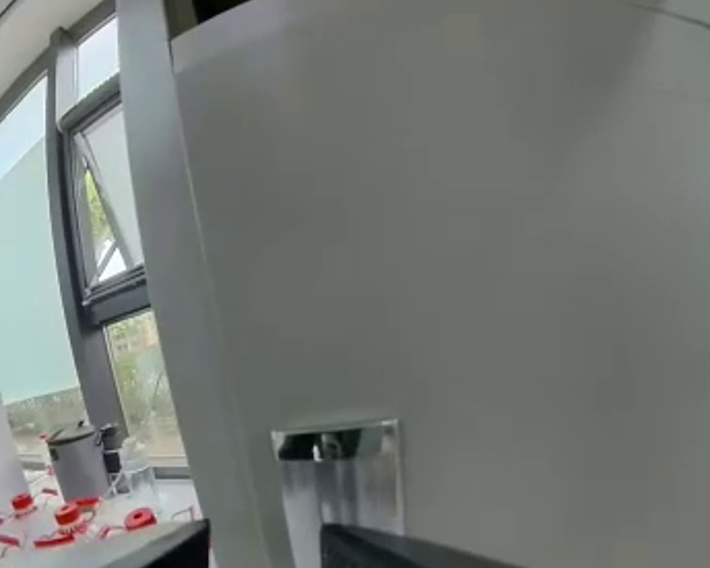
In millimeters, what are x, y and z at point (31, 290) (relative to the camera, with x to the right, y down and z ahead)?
(-1488, -84, 1009)

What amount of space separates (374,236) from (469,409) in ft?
0.212

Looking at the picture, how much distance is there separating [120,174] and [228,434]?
138.4cm

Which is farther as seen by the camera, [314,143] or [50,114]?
[50,114]

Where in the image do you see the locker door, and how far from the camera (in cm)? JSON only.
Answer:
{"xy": [550, 263], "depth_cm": 9.4}

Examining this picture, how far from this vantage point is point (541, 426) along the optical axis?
0.317 feet

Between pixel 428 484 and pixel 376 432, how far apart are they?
2.6 cm

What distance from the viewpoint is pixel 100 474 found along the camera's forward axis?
2.123 ft

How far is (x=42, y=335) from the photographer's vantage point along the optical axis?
38.79 inches

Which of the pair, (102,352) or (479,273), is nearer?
(479,273)

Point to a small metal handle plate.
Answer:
(337, 469)

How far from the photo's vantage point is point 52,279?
1.002 metres

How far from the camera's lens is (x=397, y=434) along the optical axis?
3.87 inches

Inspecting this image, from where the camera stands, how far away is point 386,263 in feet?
0.354

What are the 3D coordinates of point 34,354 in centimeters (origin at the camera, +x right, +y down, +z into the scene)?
(-152.3, 23.7, 98.3)

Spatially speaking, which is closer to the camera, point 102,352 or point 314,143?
point 314,143

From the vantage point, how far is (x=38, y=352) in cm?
98.1

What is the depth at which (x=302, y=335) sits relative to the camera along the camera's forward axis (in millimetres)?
100

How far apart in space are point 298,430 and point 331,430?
1.1cm
